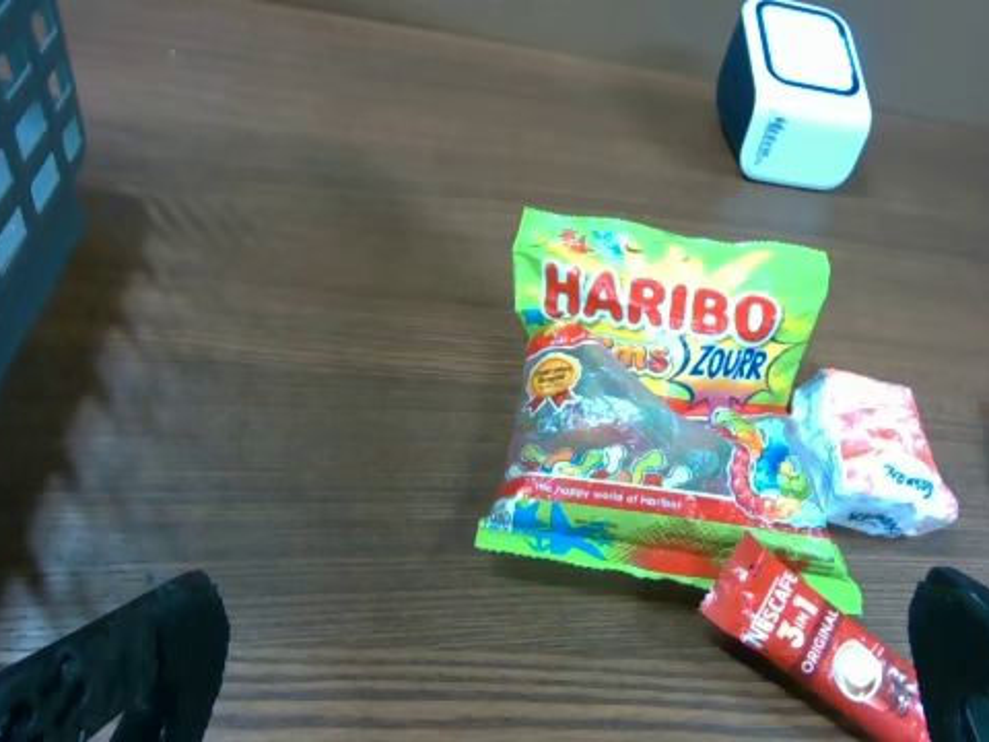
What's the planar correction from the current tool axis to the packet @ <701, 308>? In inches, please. 2.2 in to the right; 1.2 in down
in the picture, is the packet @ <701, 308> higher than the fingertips Yes
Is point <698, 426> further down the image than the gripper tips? No
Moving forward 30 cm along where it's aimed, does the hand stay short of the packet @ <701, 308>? No
